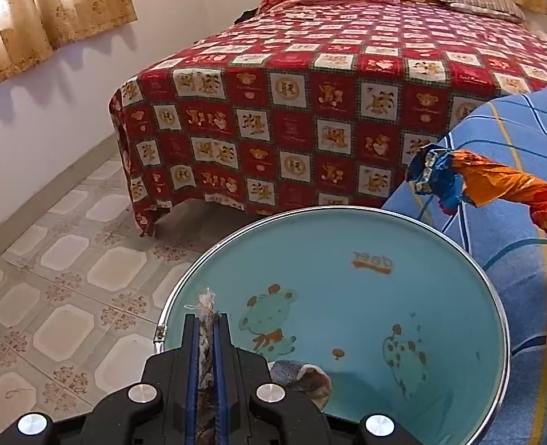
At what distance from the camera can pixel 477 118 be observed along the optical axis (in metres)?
0.382

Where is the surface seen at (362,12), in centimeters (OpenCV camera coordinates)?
(46.6, -98.0, 142.2)

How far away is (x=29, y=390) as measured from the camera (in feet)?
2.425

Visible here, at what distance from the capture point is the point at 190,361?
0.297 feet

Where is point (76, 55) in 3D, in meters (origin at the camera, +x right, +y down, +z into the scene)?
(-0.984, -0.903, 1.487)

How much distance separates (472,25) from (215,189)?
1349 mm

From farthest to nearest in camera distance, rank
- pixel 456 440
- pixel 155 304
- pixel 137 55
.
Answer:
pixel 137 55 → pixel 155 304 → pixel 456 440

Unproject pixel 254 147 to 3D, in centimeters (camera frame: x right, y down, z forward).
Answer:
(-4.4, -18.7, 86.9)

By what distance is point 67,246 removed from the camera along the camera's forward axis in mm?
1246

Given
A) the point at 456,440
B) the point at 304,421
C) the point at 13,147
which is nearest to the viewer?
the point at 304,421

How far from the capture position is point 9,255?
123.0 centimetres

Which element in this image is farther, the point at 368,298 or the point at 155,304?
the point at 155,304

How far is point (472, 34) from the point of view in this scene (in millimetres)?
983

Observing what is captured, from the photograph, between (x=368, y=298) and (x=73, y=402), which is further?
(x=73, y=402)

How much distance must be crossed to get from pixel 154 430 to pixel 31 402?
1.011 meters

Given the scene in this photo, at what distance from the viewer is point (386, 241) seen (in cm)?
28.3

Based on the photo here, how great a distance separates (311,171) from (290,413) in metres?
0.807

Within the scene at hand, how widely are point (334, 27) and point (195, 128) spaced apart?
2.089ft

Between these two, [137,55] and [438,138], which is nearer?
[438,138]

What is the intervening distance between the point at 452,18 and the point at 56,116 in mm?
2047

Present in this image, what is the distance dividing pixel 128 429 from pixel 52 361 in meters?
1.044

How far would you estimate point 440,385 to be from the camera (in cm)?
23.5

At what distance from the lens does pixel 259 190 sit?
3.122 ft
